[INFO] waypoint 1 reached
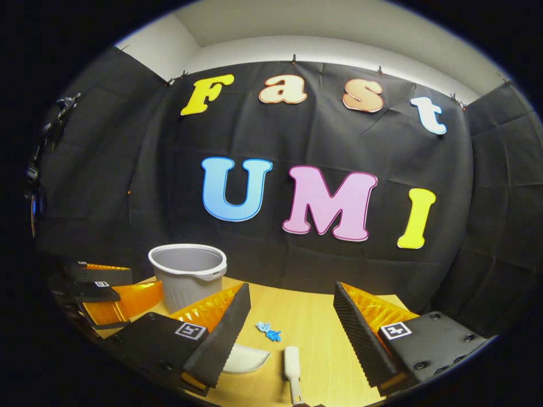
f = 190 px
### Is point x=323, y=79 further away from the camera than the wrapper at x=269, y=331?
yes

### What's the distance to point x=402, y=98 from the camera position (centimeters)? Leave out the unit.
53.2

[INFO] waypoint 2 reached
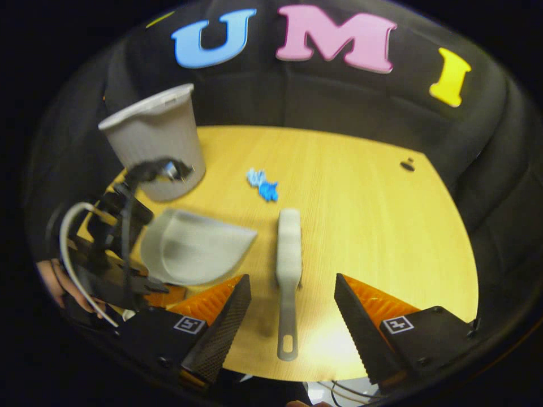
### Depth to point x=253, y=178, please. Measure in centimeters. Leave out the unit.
37.1

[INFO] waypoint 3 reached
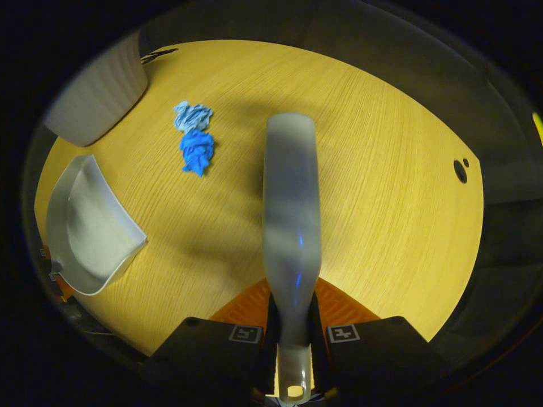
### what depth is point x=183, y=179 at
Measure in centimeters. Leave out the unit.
17.5

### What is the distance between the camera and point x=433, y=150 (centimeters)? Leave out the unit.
18.3

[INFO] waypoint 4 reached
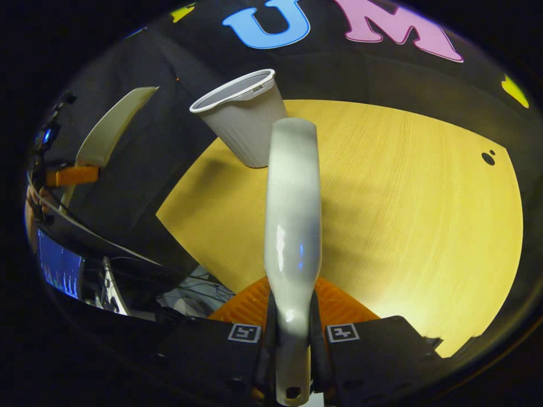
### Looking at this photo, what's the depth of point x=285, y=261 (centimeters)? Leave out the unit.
9.5

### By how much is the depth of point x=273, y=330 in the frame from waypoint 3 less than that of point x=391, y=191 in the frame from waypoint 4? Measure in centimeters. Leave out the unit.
22.8

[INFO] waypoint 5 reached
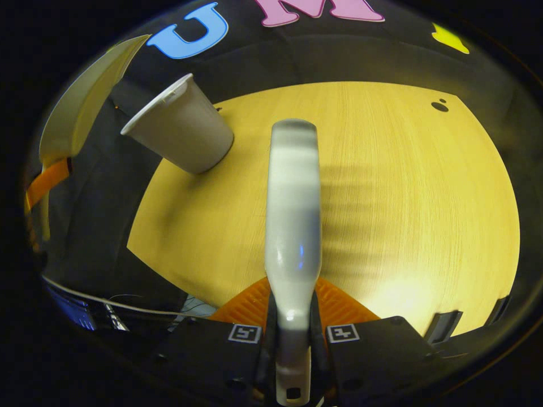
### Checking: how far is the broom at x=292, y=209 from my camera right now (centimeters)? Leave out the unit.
10.2

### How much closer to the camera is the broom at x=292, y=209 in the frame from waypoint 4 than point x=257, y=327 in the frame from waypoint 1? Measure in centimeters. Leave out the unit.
29.7

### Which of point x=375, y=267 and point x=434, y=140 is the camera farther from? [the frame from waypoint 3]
point x=434, y=140

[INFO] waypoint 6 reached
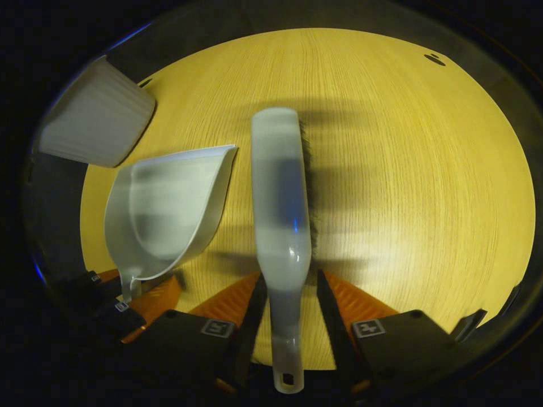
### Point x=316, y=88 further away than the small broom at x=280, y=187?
yes

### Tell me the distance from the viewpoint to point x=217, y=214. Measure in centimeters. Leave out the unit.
15.5

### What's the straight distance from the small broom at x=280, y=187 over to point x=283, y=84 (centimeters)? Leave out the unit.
14.6

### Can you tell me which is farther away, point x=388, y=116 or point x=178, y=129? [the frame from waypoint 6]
point x=178, y=129

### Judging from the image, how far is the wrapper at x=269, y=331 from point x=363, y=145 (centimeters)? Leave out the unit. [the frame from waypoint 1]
77.0

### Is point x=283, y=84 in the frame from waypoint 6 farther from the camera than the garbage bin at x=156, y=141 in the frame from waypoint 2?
no

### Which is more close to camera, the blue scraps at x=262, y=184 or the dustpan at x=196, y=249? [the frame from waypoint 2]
dustpan

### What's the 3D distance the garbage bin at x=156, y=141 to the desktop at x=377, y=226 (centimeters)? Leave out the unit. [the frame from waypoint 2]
42.0

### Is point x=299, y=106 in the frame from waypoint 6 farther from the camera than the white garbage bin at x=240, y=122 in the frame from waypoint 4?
no

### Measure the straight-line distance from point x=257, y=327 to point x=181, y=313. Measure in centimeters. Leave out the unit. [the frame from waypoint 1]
44.4

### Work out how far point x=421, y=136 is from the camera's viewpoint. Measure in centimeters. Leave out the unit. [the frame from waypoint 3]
18.4

